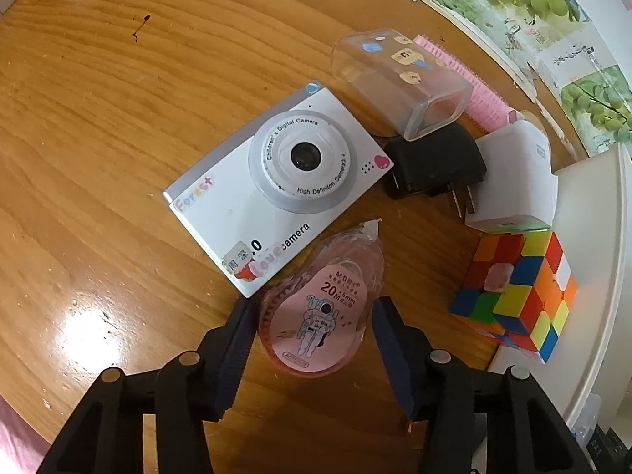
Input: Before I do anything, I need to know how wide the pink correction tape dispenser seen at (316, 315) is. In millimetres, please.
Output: 38 mm
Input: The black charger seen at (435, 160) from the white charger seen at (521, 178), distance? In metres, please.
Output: 0.048 m
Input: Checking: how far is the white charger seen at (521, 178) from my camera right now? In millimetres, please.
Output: 110 mm
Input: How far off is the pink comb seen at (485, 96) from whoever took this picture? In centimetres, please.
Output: 14.2 cm
